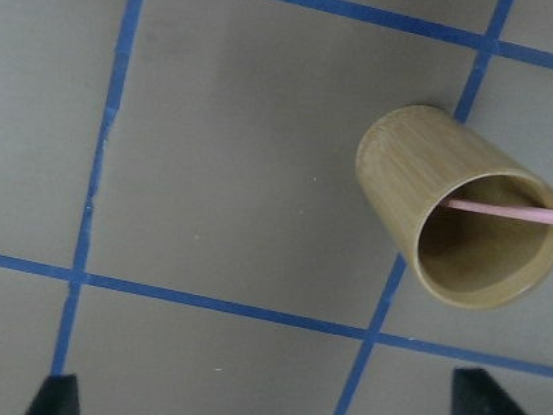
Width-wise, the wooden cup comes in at 8 centimetres.
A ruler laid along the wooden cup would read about 14 centimetres.
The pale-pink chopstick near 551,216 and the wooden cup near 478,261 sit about 6 centimetres from each other.
